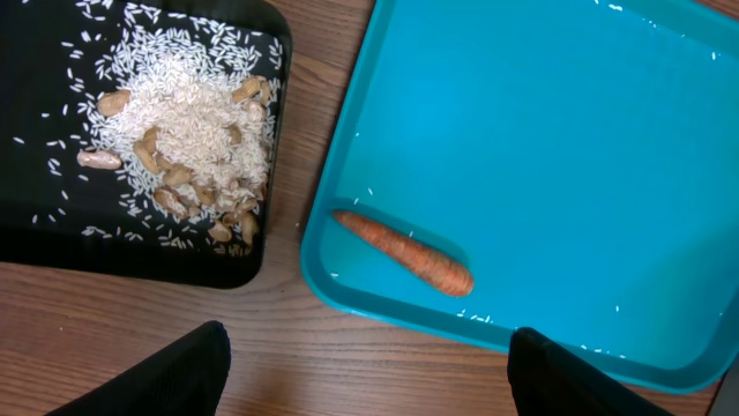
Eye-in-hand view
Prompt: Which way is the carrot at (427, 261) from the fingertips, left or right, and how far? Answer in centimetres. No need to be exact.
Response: Lining my fingers up with the carrot at (427, 261) takes a sideways move of 4cm right.

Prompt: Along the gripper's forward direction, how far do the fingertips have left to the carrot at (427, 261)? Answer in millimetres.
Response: In the gripper's forward direction, the gap from the tips to the carrot at (427, 261) measures 167mm.

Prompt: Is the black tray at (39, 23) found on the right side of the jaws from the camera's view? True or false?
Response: False

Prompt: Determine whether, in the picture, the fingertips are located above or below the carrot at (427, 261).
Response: The fingertips appear below the carrot at (427, 261) in the picture.

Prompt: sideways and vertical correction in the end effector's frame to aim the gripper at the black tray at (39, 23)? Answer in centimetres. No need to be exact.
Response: The sideways and vertical offset from the gripper's axis to the black tray at (39, 23) is 22cm left and 7cm up.

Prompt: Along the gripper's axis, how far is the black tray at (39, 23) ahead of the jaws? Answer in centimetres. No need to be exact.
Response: The axial distance from the jaws to the black tray at (39, 23) is 20cm.

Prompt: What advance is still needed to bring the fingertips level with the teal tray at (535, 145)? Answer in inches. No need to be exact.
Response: Along the gripper's pointing direction, the teal tray at (535, 145) lies ahead of the fingertips by 9in.

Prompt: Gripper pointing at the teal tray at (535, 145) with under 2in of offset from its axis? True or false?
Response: False

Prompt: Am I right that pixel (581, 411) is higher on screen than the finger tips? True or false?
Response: False.

